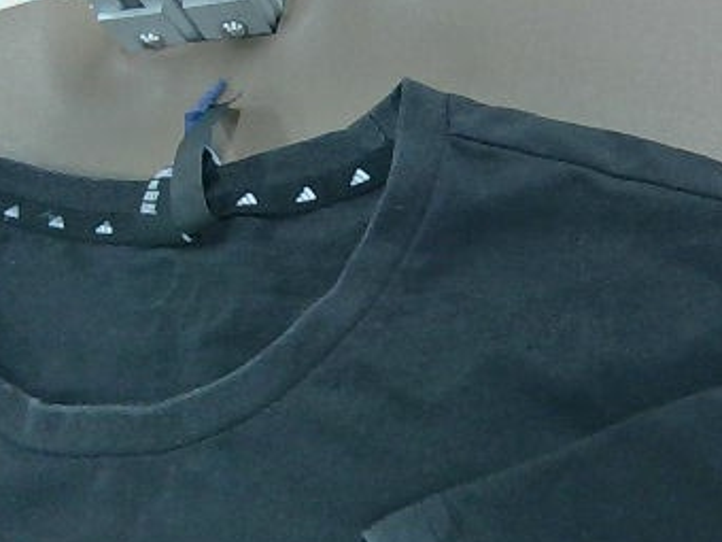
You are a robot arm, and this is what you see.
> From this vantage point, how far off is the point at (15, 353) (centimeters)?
33.7
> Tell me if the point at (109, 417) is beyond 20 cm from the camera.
yes
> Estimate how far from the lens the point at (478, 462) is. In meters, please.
0.281
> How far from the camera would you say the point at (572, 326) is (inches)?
11.3
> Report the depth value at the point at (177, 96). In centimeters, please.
35.6
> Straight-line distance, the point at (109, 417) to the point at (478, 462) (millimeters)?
117
